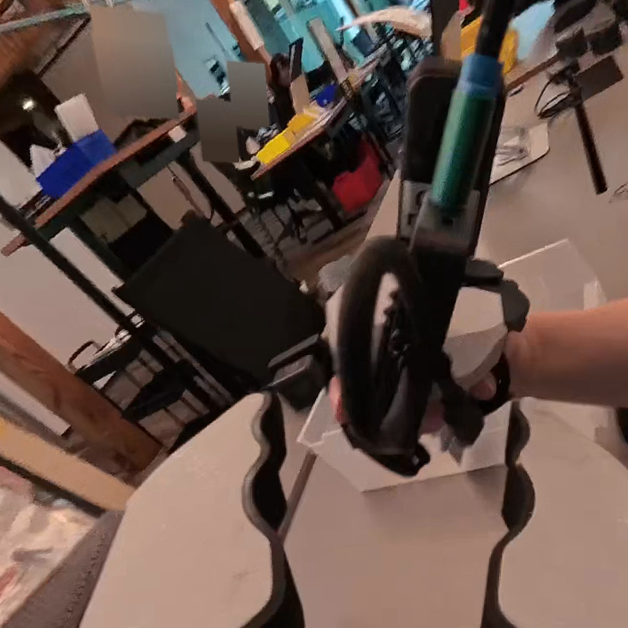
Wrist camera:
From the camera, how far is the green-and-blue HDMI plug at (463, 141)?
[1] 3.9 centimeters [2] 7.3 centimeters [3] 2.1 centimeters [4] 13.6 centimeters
[4]
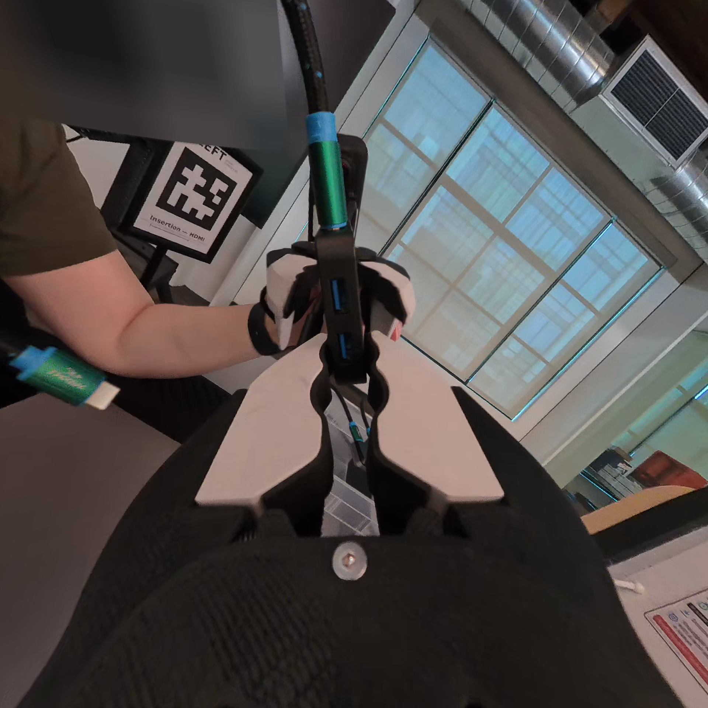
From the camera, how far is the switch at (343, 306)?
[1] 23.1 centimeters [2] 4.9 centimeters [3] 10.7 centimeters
[3]
